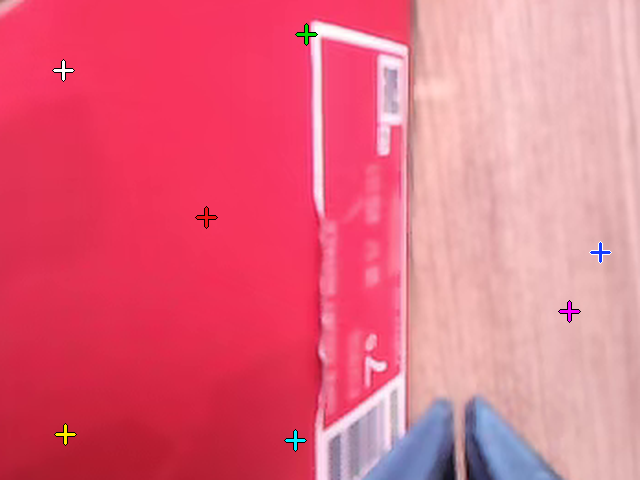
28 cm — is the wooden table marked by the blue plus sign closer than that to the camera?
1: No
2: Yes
2
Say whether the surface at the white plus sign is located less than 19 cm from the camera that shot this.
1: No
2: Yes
2
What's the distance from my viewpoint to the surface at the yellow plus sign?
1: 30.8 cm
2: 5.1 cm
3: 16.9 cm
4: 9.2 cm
4
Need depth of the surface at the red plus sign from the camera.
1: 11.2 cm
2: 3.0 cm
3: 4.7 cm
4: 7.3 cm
1
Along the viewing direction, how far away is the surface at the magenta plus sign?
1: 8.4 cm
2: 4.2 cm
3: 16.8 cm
3
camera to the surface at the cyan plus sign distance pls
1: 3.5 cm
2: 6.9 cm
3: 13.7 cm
3
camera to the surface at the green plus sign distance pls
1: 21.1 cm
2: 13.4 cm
2
